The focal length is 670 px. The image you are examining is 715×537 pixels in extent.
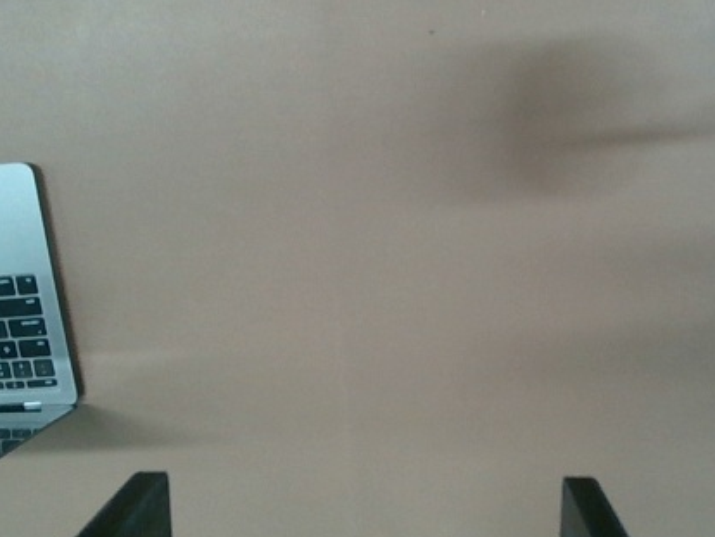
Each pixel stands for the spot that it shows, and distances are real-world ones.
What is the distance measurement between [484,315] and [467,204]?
95 millimetres

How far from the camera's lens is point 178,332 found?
588 mm

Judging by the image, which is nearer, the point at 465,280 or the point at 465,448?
the point at 465,280

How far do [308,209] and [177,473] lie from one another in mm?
272

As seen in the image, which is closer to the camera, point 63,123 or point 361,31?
point 361,31

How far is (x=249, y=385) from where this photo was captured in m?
0.594

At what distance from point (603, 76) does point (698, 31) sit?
0.080 m

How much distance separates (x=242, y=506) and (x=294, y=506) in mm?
47

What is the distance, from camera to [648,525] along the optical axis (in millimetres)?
593

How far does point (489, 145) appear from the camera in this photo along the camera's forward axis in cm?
52.5

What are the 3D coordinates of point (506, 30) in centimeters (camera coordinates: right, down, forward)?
(11.6, -18.4, 50.3)

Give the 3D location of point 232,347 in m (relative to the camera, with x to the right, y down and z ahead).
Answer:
(-0.106, 0.068, 0.587)

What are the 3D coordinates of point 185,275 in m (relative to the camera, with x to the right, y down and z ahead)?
(-0.143, 0.005, 0.575)

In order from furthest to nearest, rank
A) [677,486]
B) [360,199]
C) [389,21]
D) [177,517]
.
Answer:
[177,517], [677,486], [360,199], [389,21]

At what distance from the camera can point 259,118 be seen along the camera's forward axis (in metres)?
0.537

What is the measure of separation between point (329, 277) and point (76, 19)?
0.924ft

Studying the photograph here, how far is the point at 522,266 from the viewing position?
0.546 meters

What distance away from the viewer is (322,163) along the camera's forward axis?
0.541 meters

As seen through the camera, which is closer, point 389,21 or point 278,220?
point 389,21

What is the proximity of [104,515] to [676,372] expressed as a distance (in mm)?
532

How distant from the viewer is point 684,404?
562mm

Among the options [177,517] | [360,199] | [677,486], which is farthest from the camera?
[177,517]

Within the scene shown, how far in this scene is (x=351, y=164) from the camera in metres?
0.539
